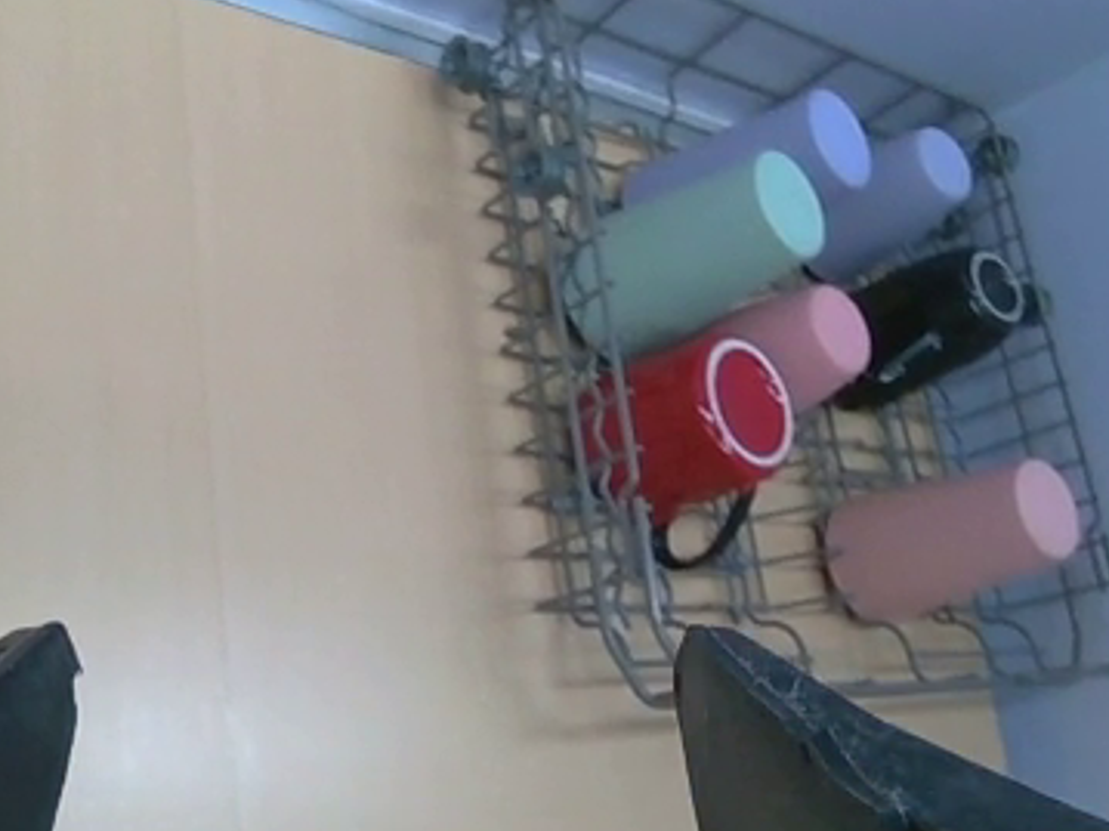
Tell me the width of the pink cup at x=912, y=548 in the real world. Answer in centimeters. ~7.3 cm
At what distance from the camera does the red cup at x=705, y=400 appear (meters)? ~0.611 m
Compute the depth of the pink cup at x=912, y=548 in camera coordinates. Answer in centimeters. ~73.3 cm
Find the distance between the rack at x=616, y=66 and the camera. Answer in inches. ~31.0 in
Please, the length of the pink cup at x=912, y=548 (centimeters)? ~14.5 cm
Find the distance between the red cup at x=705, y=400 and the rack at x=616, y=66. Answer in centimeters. ~29.5 cm
